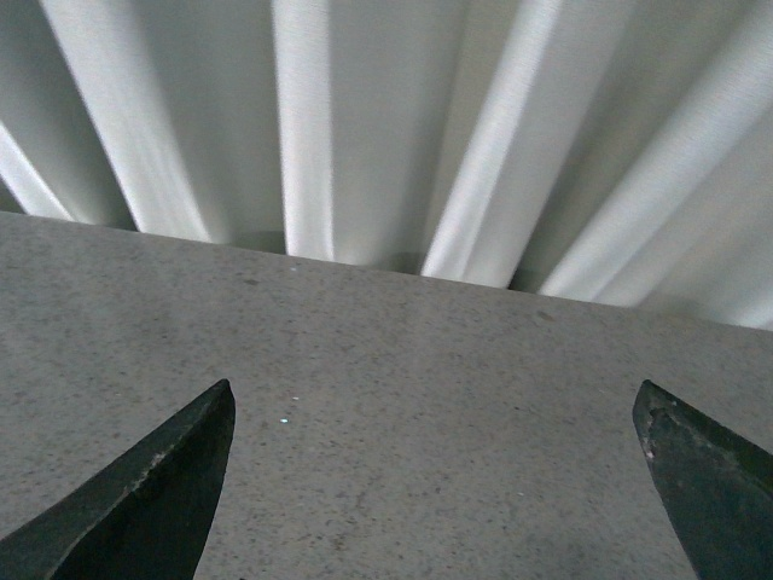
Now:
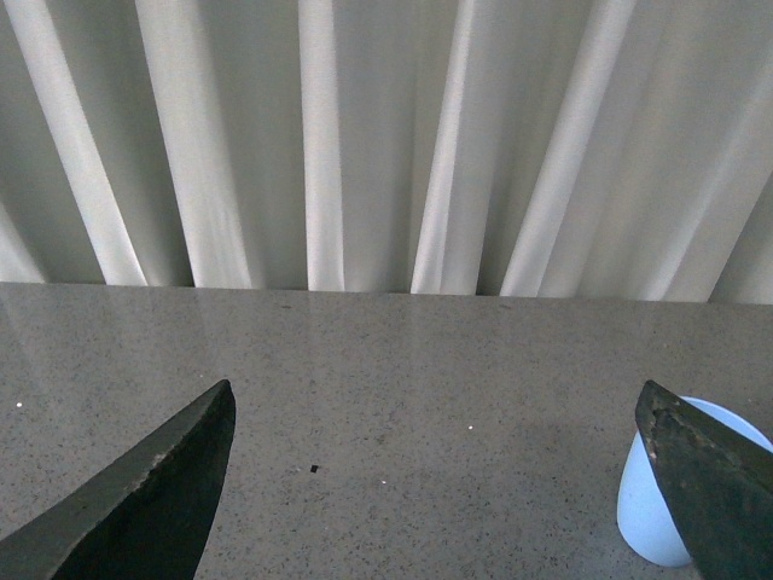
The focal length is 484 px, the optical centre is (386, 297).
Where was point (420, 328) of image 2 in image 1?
[425, 340]
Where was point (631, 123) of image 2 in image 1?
out of view
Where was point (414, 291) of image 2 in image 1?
[427, 274]
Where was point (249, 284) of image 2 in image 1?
[205, 236]
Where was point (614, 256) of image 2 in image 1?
[712, 264]
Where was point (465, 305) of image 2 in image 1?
[492, 299]
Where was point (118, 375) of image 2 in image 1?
[6, 380]
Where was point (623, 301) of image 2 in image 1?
[706, 323]
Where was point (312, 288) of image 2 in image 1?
[290, 251]
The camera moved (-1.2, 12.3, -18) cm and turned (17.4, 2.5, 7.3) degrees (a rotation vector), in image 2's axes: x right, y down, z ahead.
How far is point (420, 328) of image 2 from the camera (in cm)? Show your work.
Match in image 1: (425, 340)
Lens distortion: small
Corrected for the turn = (425, 340) rotated by (-17.4, -2.5, -7.3) degrees = (421, 492)
Disparity in y = 492 - 328 = 164 px
Pixels from centre = 492 - 297 = 195 px
Depth = (focal length · move down - pixels from centre · move ahead) / disparity = (484 · 12.3 - 195 · (-18)) / 164 = (5953.2 - (-3510)) / 164 = 9463.2 / 164 = 57.7 cm
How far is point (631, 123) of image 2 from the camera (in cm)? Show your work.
Match in image 1: out of view, so can't triangulate
Depth by eye ≈ 52.0 cm
